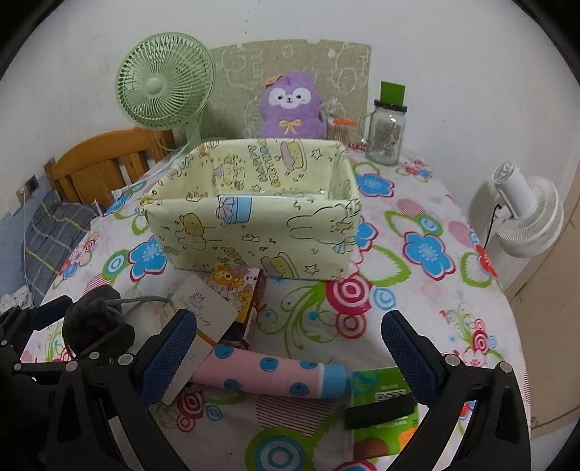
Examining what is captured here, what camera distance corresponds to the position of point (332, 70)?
411mm

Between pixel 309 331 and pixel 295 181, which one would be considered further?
pixel 295 181

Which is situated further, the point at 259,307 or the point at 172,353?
the point at 259,307

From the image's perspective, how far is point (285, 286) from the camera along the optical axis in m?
0.228

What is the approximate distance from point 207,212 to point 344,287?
0.151 metres

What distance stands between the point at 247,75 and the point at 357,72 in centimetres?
27.8

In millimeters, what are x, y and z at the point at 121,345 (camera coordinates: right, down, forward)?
(-117, 68, 113)

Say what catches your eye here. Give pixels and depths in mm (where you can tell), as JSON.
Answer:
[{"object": "white card", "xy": [203, 308], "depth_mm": 168}, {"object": "small cartoon-printed carton", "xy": [239, 290], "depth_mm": 196}, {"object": "open yellow-green box", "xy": [253, 236], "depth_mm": 185}, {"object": "purple plush toy", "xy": [290, 105], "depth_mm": 404}, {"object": "pink dotted roll", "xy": [268, 373], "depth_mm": 143}, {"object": "white fan", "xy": [525, 214]}]

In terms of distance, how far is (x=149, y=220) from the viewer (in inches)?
7.06

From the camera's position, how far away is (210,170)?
0.297 meters

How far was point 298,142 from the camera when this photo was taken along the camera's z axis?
0.268m

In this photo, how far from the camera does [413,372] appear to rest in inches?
2.77

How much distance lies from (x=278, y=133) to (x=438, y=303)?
420mm

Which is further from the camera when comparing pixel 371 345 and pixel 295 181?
pixel 295 181

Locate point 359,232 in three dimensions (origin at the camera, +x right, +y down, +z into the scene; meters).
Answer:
(0.093, -0.021, 0.283)

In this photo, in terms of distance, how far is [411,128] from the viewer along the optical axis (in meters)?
0.476

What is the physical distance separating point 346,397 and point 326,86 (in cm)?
60.4

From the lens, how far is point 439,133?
463mm
